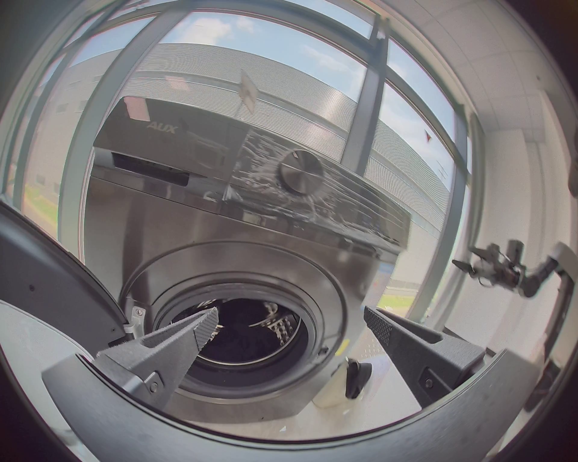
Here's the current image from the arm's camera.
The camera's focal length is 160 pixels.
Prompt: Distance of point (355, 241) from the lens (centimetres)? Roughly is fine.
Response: Around 22 centimetres

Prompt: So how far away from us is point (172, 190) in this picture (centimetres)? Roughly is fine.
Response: Around 15 centimetres

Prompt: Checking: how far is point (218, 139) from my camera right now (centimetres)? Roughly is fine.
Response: Around 15 centimetres

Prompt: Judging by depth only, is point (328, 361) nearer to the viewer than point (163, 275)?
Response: No

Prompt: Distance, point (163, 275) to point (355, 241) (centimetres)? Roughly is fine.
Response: Around 27 centimetres

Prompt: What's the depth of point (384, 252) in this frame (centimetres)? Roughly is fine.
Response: Around 25 centimetres

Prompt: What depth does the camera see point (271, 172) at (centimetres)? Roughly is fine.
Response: Around 17 centimetres

